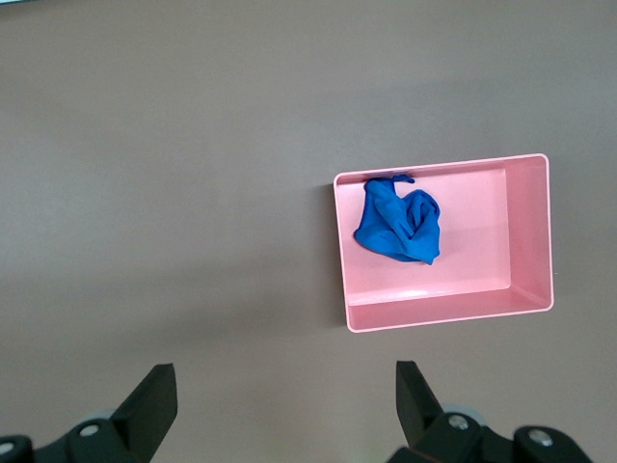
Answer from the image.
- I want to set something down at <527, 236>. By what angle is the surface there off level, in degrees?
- 83 deg.
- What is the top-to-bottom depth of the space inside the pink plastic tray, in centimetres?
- 9 cm.
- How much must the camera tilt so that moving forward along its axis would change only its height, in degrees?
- 6 deg.
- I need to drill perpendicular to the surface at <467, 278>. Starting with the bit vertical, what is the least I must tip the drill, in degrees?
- 0 deg.
